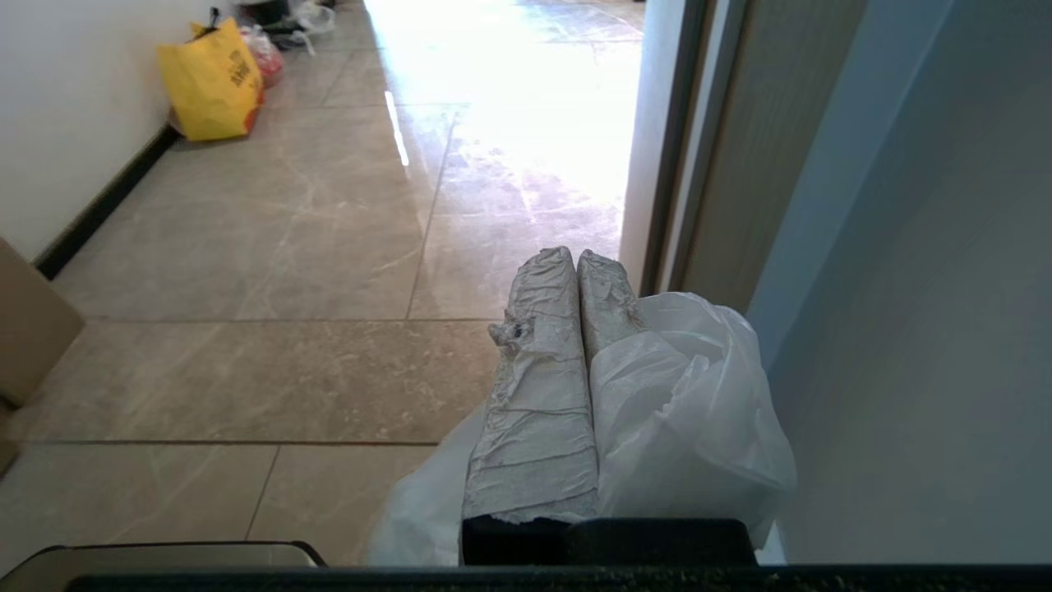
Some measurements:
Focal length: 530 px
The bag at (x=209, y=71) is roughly 0.25 meters across.
